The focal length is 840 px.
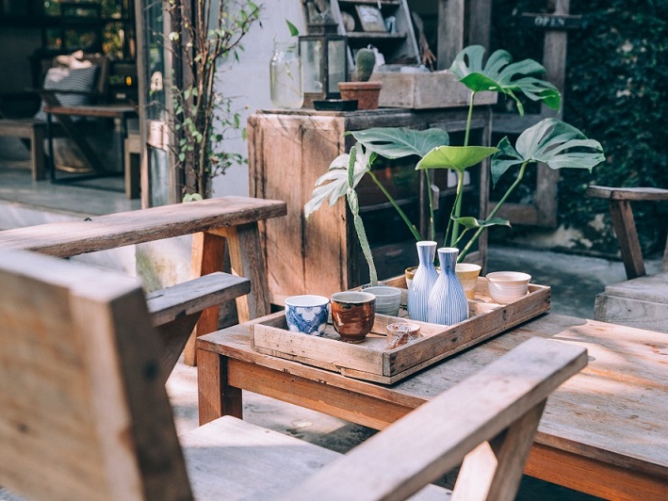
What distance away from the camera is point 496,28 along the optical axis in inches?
211

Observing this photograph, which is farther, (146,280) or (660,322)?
(146,280)

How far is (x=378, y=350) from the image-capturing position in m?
1.77

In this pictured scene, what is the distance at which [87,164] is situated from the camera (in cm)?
729

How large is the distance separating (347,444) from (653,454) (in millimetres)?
1293

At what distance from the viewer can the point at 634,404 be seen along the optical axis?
1.71m

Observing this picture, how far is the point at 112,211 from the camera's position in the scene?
5.22 metres

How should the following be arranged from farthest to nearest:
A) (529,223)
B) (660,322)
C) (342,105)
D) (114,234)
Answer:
1. (529,223)
2. (342,105)
3. (660,322)
4. (114,234)

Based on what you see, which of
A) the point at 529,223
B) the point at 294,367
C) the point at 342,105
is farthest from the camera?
the point at 529,223

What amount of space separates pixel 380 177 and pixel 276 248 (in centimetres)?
52

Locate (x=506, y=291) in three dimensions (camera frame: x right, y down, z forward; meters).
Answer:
(0.47, 0.11, 2.31)

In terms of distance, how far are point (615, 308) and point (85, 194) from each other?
4.12 metres

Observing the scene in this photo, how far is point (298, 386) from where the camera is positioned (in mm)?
1915

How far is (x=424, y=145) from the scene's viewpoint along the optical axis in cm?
256

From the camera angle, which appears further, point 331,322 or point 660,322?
point 660,322

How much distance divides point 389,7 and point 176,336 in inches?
117

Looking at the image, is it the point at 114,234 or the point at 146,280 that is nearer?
the point at 114,234

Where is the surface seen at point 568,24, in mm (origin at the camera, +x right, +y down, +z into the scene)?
(1348, -1303, 4858)

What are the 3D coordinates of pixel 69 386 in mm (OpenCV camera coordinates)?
(-239, 123, 760)

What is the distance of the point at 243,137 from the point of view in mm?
3765

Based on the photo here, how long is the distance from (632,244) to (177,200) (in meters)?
2.20

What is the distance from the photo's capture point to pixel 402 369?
1810 millimetres

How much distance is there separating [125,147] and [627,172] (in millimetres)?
3245
